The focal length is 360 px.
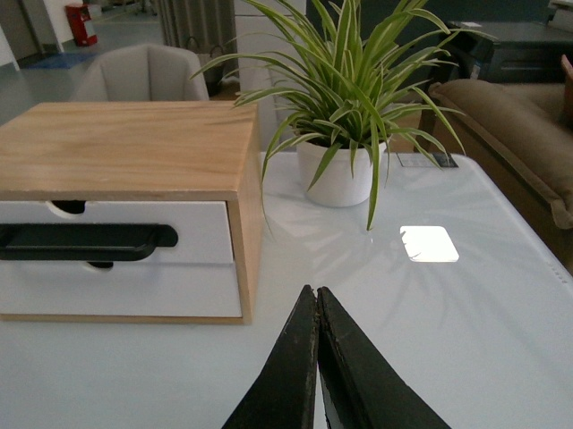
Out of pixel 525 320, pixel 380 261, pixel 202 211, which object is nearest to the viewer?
pixel 202 211

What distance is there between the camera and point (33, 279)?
0.415m

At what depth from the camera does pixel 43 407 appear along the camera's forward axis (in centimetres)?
38.5

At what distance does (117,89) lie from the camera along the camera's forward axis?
3.854 feet

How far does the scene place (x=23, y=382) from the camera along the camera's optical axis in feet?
1.334

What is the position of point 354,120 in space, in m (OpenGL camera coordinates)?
(0.114, 0.167, -0.602)

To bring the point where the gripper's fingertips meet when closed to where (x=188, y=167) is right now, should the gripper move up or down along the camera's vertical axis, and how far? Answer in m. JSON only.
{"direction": "up", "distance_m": 0.077}

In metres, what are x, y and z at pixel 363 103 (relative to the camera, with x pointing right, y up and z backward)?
(0.115, 0.174, -0.535)

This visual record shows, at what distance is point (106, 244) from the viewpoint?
0.349 metres

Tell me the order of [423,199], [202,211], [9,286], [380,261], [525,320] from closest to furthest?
[202,211] < [9,286] < [525,320] < [380,261] < [423,199]

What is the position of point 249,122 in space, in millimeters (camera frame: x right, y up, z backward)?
(-50, 129, -479)

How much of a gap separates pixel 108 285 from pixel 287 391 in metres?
0.417

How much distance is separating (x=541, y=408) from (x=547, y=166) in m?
0.819

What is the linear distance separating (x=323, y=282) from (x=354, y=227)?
0.151 m

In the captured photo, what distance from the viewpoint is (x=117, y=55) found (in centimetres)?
114.1

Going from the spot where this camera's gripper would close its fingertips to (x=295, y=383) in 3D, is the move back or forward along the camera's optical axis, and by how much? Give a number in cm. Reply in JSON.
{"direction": "back", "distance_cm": 3.6}

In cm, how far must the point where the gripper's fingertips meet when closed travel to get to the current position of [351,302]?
42.1

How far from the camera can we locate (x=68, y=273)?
408 mm

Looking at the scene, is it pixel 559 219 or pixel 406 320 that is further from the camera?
pixel 559 219

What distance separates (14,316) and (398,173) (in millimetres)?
736

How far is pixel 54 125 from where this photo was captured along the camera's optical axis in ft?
1.596

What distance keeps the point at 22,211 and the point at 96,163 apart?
8.6cm

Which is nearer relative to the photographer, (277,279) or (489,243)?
(277,279)

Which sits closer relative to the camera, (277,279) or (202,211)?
(202,211)

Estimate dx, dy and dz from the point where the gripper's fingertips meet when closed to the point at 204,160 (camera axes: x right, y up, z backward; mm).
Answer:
(-99, 87, -293)

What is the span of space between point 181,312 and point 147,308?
4.2 cm

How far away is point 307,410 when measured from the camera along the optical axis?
6.0 centimetres
